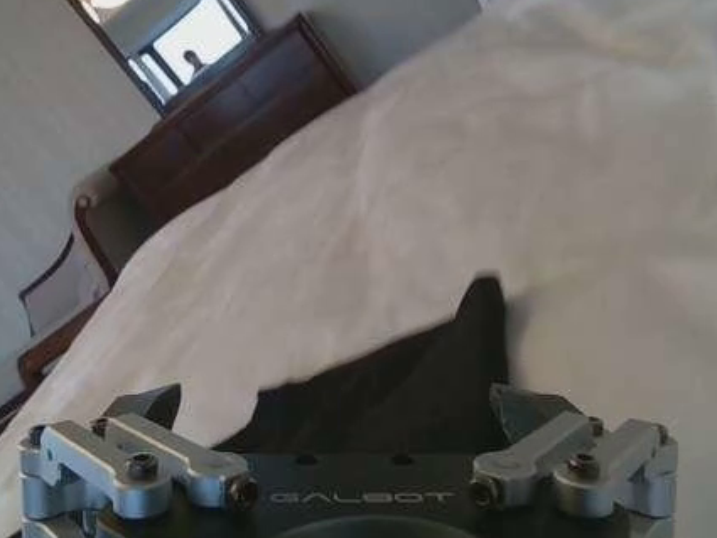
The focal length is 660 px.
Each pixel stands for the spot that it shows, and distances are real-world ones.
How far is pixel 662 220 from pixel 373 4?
3165 millimetres

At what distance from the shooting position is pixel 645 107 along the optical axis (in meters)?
0.461

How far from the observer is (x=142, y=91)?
333.1 centimetres

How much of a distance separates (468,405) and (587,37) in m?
0.514

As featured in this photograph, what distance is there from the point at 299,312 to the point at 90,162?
132.32 inches

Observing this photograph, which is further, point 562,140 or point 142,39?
point 142,39

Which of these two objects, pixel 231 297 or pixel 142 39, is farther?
pixel 142 39

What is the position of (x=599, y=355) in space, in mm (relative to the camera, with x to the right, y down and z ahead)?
(98, 35, 279)

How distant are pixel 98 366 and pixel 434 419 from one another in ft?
1.963

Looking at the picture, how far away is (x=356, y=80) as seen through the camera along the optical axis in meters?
3.363

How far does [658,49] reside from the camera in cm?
52.2

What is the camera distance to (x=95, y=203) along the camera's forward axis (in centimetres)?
289.3

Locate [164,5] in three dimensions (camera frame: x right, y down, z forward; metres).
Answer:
(-0.975, -1.325, 3.208)

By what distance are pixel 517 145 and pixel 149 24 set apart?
3162 mm

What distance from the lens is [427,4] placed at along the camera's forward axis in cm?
324.8

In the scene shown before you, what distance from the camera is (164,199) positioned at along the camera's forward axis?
3124mm

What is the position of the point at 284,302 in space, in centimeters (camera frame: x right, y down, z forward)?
(-6.6, 3.0, 58.2)

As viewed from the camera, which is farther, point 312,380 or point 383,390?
point 312,380

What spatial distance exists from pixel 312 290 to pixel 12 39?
11.327 feet

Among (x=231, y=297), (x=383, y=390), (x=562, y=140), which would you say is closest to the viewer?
(x=383, y=390)

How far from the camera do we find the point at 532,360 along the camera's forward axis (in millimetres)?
311

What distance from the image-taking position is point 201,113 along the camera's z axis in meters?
2.972

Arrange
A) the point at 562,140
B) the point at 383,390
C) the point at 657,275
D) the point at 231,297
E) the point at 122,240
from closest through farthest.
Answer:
the point at 657,275, the point at 383,390, the point at 562,140, the point at 231,297, the point at 122,240
